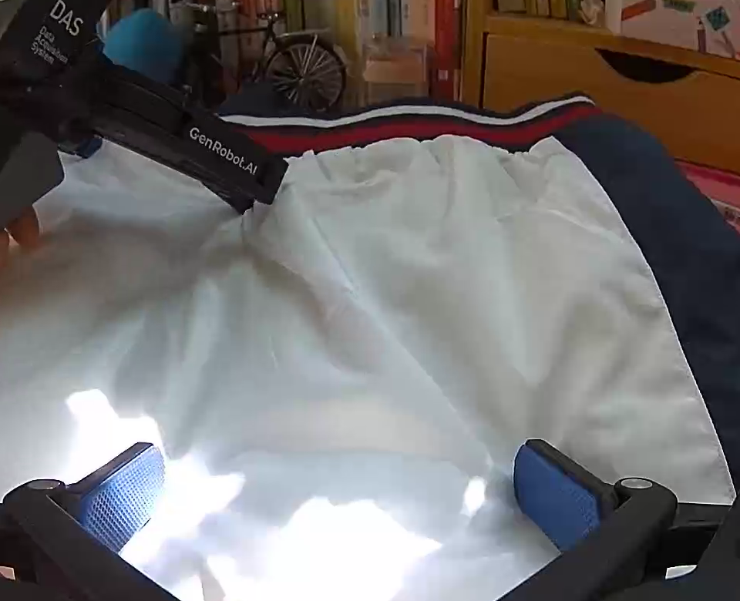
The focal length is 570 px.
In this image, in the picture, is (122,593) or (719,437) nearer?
(122,593)

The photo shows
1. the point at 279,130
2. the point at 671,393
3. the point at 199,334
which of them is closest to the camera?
the point at 671,393

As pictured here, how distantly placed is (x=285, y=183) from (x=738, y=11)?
1.092ft

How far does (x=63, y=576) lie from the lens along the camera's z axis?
61mm

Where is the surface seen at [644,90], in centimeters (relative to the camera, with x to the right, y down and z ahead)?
(19.2, -14.7, 35.1)

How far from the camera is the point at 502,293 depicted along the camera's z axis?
17.5 centimetres

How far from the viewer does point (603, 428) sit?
0.448 ft

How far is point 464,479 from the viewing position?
0.425ft

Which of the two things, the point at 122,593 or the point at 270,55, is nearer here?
the point at 122,593

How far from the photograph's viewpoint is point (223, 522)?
0.12 meters

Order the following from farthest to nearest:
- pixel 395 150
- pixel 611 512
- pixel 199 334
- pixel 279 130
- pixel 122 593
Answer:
pixel 279 130 > pixel 395 150 > pixel 199 334 > pixel 611 512 > pixel 122 593

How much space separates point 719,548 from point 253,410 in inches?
4.46

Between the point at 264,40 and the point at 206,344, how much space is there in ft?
1.14

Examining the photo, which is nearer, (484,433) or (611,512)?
(611,512)

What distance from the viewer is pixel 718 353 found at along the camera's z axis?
0.14 m

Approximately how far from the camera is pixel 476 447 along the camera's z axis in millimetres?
139

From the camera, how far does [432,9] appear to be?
0.40m

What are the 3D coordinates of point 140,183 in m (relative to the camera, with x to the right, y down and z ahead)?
(-0.110, -0.057, 0.260)

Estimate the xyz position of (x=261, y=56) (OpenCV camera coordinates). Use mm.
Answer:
(-86, -198, 433)

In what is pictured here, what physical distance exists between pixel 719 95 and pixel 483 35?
0.577ft

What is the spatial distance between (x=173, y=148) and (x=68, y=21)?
64mm

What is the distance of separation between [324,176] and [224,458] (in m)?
0.15

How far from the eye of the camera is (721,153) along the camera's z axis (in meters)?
0.35
